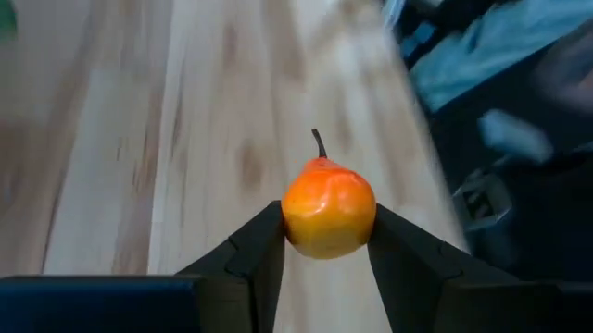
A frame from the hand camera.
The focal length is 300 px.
Tell me the distance between the camera and the spot at (x=97, y=88). Roughly is fine.

185 millimeters.

Is the spot at (x=279, y=52) nearer than 140 millimeters to the camera or not?

No.

Depth order question: does the spot at (x=174, y=187) come after the spot at (x=233, y=250) going away from the camera?

Yes.

Find the depth of the spot at (x=435, y=292). Roughly is fine.

60 millimeters.

Quick one: depth of the spot at (x=297, y=90)? Roughly is fine.

289 millimeters.

i need the depth for the spot at (x=91, y=262)
Roughly is fine.

148 millimeters.

